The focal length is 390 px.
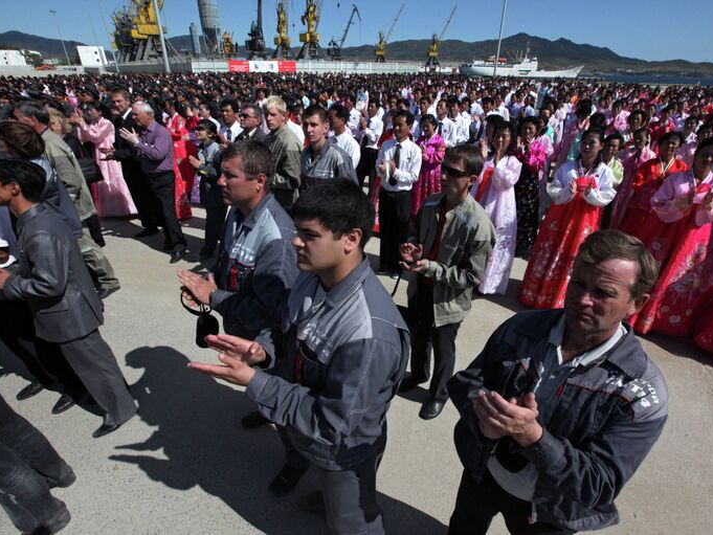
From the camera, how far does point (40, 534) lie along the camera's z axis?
85.2 inches

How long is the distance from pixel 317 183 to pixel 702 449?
3.30 metres

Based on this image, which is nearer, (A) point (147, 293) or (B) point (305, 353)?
(B) point (305, 353)

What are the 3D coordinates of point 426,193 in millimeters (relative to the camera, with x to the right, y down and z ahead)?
(1065, -1126, 5826)

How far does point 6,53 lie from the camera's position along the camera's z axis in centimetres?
5386

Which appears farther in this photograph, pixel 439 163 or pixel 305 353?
pixel 439 163

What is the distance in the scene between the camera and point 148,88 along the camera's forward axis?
16.7 metres

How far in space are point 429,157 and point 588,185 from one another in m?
2.35

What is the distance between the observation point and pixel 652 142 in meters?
7.46

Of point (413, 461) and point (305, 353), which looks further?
point (413, 461)

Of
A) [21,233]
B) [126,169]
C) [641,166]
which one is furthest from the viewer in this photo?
[126,169]

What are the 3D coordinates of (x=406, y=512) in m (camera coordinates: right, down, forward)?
(0.30, 1.47, 2.31)

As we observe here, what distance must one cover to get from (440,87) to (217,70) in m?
24.0

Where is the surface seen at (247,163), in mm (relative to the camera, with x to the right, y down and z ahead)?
(-604, -577, 2168)

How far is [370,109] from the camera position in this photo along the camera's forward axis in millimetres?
8994

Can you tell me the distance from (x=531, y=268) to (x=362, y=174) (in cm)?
451

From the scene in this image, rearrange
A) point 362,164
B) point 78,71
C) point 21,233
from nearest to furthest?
point 21,233
point 362,164
point 78,71

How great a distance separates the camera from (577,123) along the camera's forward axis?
7513 mm

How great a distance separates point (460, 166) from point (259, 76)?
30.9 m

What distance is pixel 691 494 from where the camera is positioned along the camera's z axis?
2.40m

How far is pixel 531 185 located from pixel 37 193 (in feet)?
18.1

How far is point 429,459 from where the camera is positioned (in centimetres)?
264

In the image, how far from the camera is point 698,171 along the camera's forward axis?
3.45 meters
